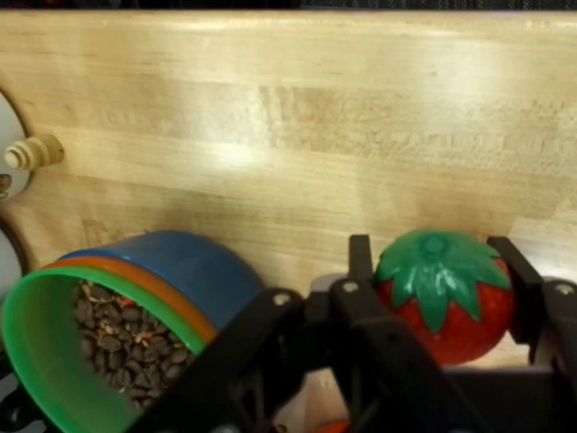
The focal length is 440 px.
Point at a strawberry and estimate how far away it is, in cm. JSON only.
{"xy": [444, 300], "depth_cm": 12.8}
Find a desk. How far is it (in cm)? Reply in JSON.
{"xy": [339, 120], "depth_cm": 17.6}
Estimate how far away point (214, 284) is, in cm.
19.2
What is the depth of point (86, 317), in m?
0.222
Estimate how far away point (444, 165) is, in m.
0.168
